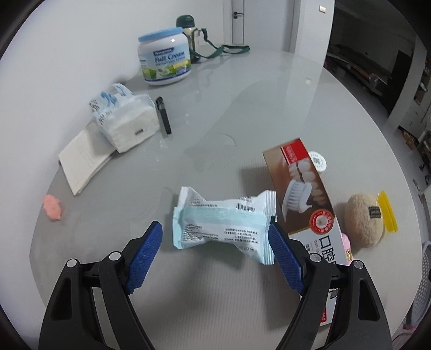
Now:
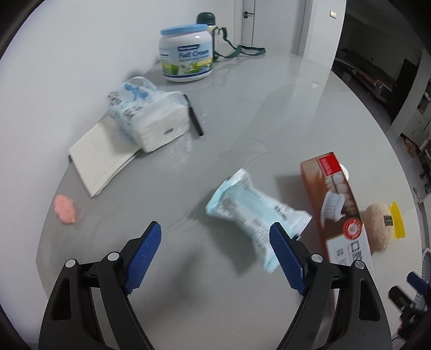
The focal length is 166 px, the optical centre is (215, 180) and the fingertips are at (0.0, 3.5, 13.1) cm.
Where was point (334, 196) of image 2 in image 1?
[299, 185]
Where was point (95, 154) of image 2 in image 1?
[79, 157]
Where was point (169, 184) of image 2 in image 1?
[138, 181]
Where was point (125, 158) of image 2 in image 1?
[102, 159]
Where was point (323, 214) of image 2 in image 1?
[286, 206]
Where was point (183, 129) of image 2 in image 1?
[153, 129]
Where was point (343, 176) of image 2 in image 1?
[311, 163]
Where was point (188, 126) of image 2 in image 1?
[158, 126]
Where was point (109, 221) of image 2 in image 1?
[88, 216]
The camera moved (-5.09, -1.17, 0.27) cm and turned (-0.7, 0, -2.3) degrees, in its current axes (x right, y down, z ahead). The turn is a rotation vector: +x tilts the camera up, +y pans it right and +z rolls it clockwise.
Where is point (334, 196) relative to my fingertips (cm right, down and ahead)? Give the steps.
Match in image 1: (299, 185)
Lens distortion: too large to triangulate
Estimated depth ~ 15.6 cm
Right of the camera ~ 13.9 cm
Down from the camera ~ 1.9 cm
Offset = (right, down, depth) - fingertips = (13.9, 1.9, 15.6) - (0.0, 3.5, 13.1) = (13.9, -1.6, 2.5) cm
Between the fingers? no
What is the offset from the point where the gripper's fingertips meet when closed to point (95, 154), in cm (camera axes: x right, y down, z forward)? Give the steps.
Match in image 1: (79, 157)
Lens distortion: too large to triangulate
Estimated depth ~ 24.4 cm
Right of the camera ~ -22.3 cm
Down from the camera ~ -4.8 cm
Offset = (right, down, depth) - fingertips = (-22.3, -4.8, 24.4) - (0.0, 3.5, 13.1) = (-22.3, -8.3, 11.3) cm
Between the fingers? no
